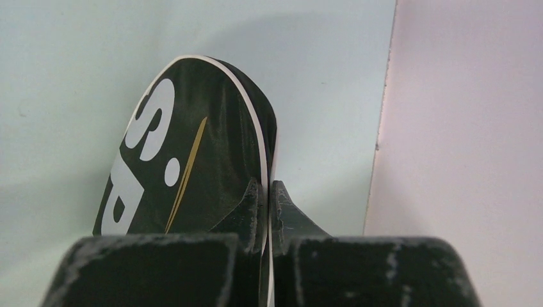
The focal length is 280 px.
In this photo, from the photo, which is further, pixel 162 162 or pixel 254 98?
pixel 162 162

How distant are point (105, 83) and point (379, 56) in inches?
17.75

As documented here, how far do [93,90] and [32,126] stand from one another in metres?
0.061

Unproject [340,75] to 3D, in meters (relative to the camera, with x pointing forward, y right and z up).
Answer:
(0.466, 0.113, 0.134)

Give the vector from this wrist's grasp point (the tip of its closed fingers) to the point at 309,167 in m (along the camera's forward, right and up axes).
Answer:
(0.351, 0.068, -0.007)

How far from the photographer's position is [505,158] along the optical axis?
44.2 cm

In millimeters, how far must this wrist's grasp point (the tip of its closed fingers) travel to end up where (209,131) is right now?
48

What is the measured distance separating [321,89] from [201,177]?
33.5 centimetres

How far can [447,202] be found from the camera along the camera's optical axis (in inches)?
21.28

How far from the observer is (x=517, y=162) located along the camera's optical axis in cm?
43.1

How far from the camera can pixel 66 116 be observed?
0.262 meters

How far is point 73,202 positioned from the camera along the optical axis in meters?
0.291

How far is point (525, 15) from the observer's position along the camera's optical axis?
14.76 inches

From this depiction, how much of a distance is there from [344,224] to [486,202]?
10.99 inches

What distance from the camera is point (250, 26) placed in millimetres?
341

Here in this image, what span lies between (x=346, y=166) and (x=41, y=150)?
48.3 centimetres

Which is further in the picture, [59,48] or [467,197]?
[467,197]

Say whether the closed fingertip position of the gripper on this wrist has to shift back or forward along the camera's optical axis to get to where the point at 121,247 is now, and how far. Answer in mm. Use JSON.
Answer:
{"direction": "back", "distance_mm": 116}

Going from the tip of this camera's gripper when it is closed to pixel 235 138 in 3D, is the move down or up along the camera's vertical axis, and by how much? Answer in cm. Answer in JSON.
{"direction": "up", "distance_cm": 2.6}

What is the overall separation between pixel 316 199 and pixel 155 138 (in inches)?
15.72

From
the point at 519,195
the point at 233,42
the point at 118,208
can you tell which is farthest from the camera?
the point at 519,195

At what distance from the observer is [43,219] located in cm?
28.0

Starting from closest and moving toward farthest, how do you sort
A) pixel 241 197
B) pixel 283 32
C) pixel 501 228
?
pixel 241 197 < pixel 283 32 < pixel 501 228

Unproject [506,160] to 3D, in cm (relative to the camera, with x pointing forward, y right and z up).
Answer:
(44.1, 37.8, -1.0)

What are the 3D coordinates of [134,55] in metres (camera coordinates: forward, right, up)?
(0.277, -0.141, 0.101)

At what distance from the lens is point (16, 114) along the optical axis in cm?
24.0

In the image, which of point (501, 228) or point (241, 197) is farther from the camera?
point (501, 228)
